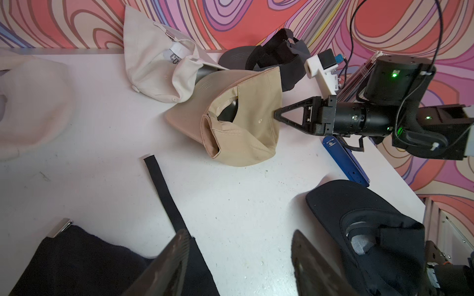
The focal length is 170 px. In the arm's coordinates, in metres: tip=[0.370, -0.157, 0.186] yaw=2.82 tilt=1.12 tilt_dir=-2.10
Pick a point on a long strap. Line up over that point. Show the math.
Long strap: at (168, 204)
Going straight down, the gripper lands at: (188, 256)
Offset right in the image ≈ -0.039 m
Offset up in the image ≈ 0.061 m
Image right, in the arm's axes = (cos(yaw), sin(yaw)) = (cos(2.82), sin(2.82)) = (-0.949, 0.316)
Image up, in the arm's axes = (-sin(yaw), cos(yaw)) = (-0.316, -0.949)
Move = offset right × image right + offset up × image up = -0.039 × (-0.949, 0.316) + 0.061 × (-0.316, -0.949) = (0.018, -0.070) m
New position = tip + move = (0.370, -0.157) + (0.018, -0.070) = (0.388, -0.227) m
Distance to move = √(0.018² + (-0.070)²) = 0.072 m
Lined up before the move (within 0.02 m)? 0.072 ≥ 0.02, so no
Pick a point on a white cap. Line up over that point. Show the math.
White cap: at (165, 59)
Going straight down, the gripper lands at: (188, 256)
Offset right in the image ≈ -0.112 m
Offset up in the image ≈ 0.345 m
Image right, in the arm's axes = (cos(yaw), sin(yaw)) = (cos(2.82), sin(2.82)) = (-0.949, 0.316)
Image up, in the arm's axes = (-sin(yaw), cos(yaw)) = (-0.316, -0.949)
Move = offset right × image right + offset up × image up = -0.112 × (-0.949, 0.316) + 0.345 × (-0.316, -0.949) = (-0.003, -0.363) m
New position = tip + move = (0.370, -0.157) + (-0.003, -0.363) = (0.367, -0.520) m
Distance to move = √((-0.003)² + (-0.363)²) = 0.363 m
Lined up before the move (within 0.02 m)? 0.363 ≥ 0.02, so no
